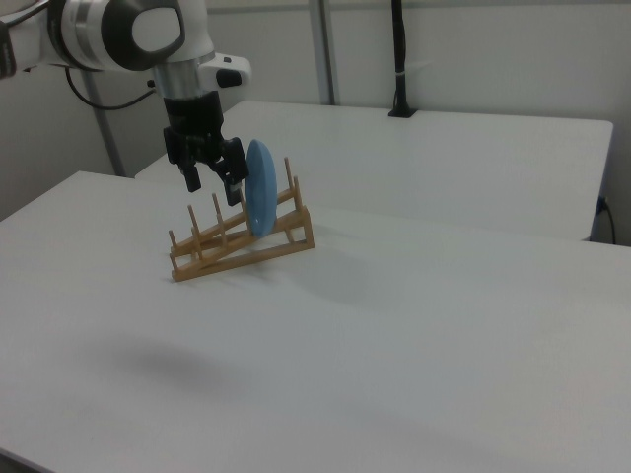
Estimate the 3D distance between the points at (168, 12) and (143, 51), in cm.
5.7
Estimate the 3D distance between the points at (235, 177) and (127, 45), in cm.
23.1
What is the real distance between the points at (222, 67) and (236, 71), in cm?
1.9
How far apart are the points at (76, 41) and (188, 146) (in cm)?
21.5
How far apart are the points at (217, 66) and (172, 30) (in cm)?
8.7
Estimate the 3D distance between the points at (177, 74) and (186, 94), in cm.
2.8
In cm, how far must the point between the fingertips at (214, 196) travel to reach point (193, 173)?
5.1
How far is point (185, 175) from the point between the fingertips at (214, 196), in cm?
5.5
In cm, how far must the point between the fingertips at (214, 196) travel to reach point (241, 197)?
5.8
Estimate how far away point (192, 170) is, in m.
0.92
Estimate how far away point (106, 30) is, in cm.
66.2
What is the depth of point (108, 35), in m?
0.66
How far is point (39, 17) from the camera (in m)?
0.71
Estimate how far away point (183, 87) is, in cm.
78.0
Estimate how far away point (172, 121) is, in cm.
82.6
